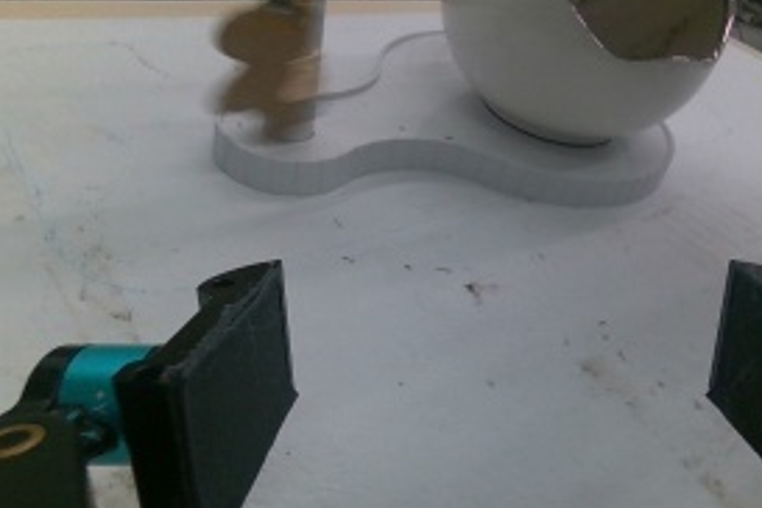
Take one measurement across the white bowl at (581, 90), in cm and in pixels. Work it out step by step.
True size ~ 11.7 cm
Edges: (447, 36), (707, 73)
Apparent size = sqrt((707 - 447)**2 + (73 - 36)**2) = 263 px
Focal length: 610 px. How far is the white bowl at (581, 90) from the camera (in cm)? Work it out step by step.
Distance from the camera = focal length * true size / apparent size = 610 * 11.7 / 263 = 27.1 cm
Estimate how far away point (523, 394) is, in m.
0.194
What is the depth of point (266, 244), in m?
0.218
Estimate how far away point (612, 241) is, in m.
0.275
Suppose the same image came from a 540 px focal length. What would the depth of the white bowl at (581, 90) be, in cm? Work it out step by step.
Distance from the camera = focal length * true size / apparent size = 540 * 11.7 / 263 = 24.0 cm
